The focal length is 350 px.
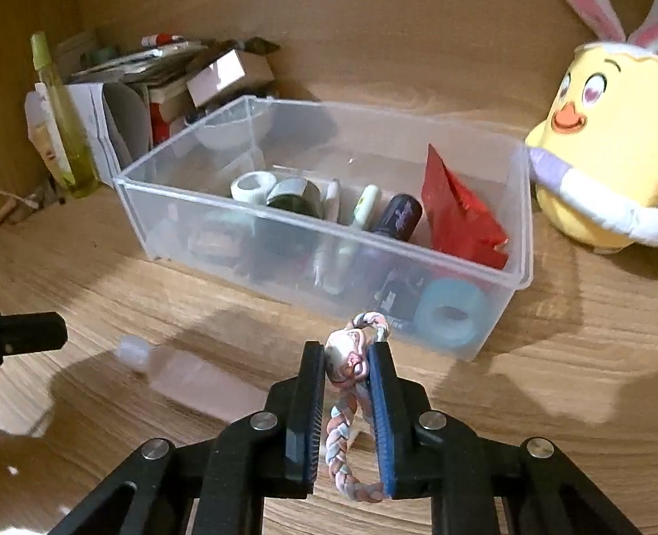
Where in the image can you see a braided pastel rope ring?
(342,435)

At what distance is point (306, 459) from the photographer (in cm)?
7.0

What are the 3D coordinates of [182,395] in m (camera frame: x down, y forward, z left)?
(0.072, 0.177, 0.084)

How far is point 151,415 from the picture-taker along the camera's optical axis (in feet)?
0.551

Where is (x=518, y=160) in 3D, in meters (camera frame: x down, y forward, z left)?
(-0.079, 0.222, -0.138)

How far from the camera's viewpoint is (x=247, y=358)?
19.6 cm

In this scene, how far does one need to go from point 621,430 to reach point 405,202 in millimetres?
213

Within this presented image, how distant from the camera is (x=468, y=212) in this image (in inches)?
7.60

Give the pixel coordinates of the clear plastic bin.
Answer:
(325, 225)

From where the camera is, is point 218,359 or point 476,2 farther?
point 476,2

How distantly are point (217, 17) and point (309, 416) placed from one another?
1.465ft

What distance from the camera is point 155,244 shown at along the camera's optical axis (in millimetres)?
251

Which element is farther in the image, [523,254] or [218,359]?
[218,359]

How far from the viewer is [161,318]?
0.220 m

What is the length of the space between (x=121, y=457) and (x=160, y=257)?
16.3cm

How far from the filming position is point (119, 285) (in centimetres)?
24.5

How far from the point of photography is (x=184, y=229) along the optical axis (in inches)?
8.48

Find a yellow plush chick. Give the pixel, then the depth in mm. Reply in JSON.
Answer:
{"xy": [616, 156], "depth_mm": 169}

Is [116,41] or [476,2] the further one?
[116,41]

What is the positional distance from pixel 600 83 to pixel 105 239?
1.441 feet
